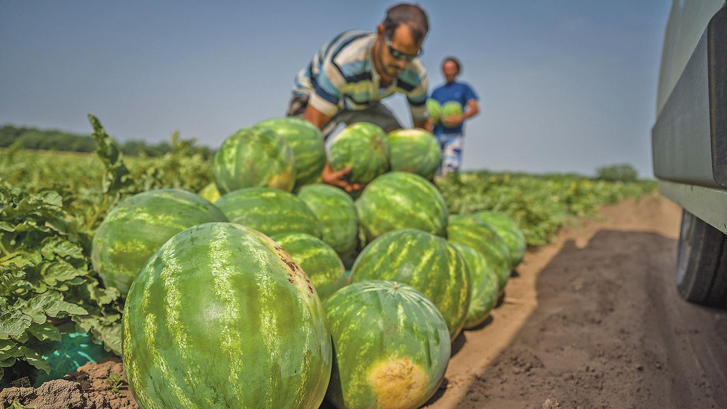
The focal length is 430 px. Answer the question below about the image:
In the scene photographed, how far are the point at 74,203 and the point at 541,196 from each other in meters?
6.50

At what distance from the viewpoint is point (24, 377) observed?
1.51 m

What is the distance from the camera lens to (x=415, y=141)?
157 inches

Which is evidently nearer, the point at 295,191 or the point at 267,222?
the point at 267,222

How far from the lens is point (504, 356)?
245 cm

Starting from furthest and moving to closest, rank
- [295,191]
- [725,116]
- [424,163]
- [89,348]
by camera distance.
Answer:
[424,163] → [295,191] → [89,348] → [725,116]

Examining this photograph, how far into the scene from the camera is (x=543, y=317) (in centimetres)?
310

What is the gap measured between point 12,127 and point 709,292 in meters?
17.4

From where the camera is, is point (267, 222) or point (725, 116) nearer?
point (725, 116)

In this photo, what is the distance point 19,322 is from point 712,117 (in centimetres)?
229

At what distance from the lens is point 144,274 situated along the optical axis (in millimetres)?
1407

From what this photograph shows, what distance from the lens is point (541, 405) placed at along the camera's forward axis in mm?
1863

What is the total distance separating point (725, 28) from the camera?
1.20m

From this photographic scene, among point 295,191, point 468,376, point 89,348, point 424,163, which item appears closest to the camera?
point 89,348

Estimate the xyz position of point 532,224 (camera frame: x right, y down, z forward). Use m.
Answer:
(2.28, 0.27, 5.77)

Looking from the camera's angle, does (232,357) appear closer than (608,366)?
Yes

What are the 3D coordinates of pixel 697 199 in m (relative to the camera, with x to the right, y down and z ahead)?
(1.41, -0.02, 1.81)

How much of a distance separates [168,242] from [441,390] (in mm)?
1414

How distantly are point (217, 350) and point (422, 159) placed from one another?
3.01 metres

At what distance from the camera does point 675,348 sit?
2.54m

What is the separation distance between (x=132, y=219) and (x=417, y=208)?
1793 millimetres

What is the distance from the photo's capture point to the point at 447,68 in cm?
861

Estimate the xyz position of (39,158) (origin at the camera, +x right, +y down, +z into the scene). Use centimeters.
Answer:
(-553, -78, 730)
